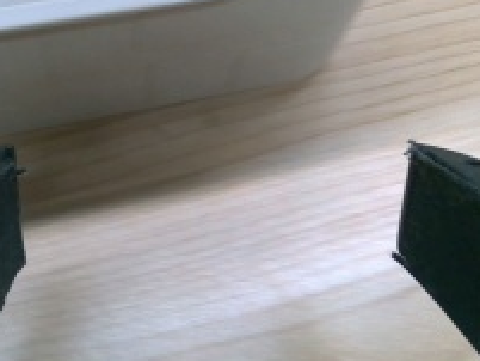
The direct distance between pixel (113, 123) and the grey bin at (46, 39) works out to 4.3 cm.
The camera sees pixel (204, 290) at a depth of 12.9 cm.
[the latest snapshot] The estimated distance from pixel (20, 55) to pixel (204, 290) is 7.0 cm.
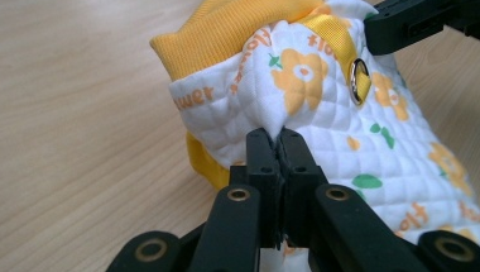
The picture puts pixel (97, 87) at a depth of 25.4 cm.
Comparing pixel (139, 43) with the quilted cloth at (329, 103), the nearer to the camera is the quilted cloth at (329, 103).
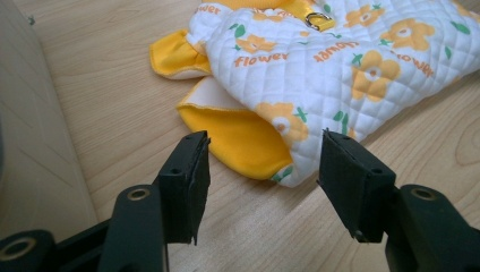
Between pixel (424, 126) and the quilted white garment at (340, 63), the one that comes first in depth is the quilted white garment at (340, 63).
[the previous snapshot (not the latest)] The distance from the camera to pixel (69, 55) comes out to 27.8 cm.
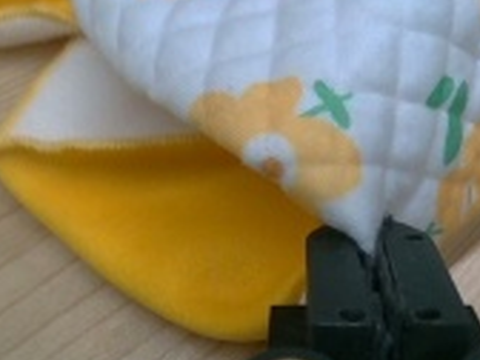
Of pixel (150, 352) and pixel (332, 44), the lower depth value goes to pixel (332, 44).
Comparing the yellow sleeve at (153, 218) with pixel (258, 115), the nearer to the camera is pixel (258, 115).
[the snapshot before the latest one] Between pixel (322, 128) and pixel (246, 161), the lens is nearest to pixel (322, 128).
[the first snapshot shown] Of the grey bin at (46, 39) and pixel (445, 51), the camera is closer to the grey bin at (46, 39).
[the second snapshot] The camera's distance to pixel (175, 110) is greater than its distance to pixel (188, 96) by 11.4 cm.
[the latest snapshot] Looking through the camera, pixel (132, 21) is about 10.6 cm away.
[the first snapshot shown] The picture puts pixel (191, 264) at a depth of 13.1 cm.
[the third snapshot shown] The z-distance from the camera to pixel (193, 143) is 9.0 cm.
